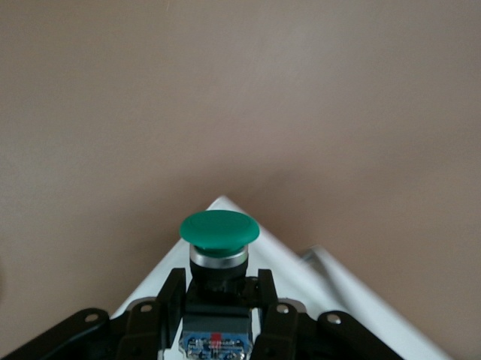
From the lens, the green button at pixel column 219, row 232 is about 0.15 meters away.
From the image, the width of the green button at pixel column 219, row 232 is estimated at 0.04 meters.
